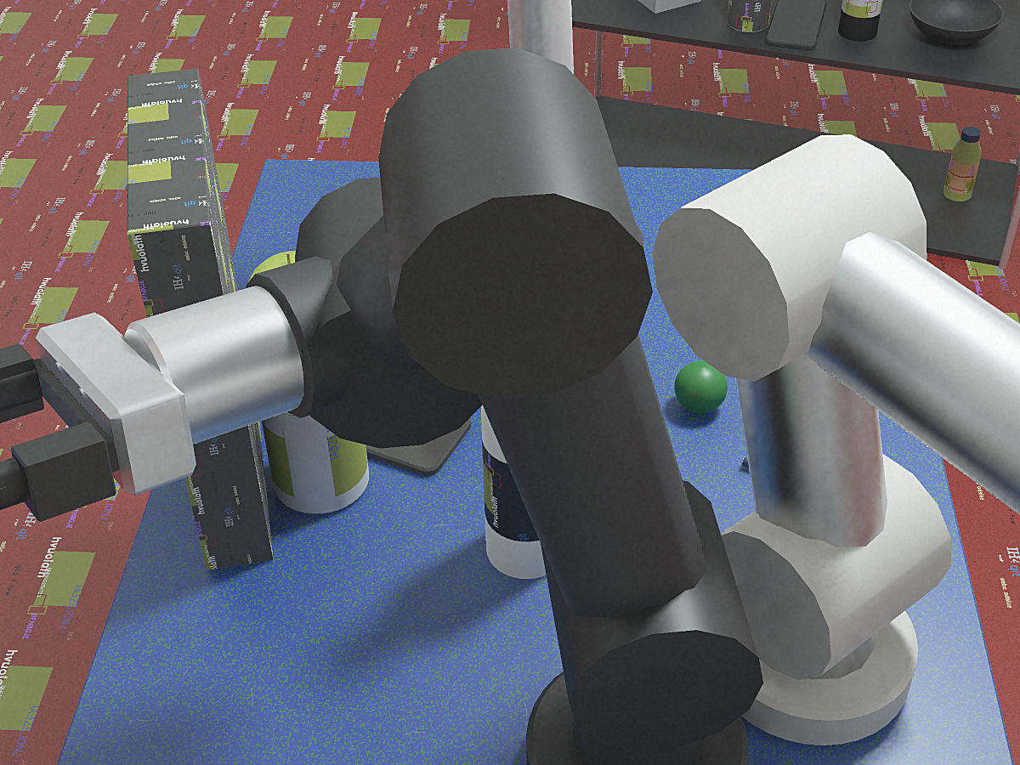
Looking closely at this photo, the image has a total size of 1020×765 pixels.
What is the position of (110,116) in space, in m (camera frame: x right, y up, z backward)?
(-0.755, 0.503, -2.695)

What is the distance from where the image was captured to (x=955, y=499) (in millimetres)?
1922

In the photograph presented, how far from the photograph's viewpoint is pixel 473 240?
0.55 meters

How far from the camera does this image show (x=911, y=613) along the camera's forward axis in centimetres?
100.3

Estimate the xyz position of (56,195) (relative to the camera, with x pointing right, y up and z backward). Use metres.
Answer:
(-0.794, 0.327, -2.497)

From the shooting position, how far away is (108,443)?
0.67 m

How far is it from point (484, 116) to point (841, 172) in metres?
0.27

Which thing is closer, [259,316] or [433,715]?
[259,316]

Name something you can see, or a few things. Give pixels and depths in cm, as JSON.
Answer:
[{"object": "ball", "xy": [700, 388], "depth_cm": 113.0}]

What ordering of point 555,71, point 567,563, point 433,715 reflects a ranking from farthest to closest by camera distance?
point 433,715 → point 567,563 → point 555,71

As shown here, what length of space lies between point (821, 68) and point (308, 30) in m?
1.04

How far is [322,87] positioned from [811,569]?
2112mm

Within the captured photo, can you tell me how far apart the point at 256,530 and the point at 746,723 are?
0.37 meters

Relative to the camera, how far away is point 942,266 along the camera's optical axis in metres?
2.31

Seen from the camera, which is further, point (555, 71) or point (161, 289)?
point (161, 289)

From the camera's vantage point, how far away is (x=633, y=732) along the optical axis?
0.79 metres

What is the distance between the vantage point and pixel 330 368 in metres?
0.75

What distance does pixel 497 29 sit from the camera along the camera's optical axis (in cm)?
292.7
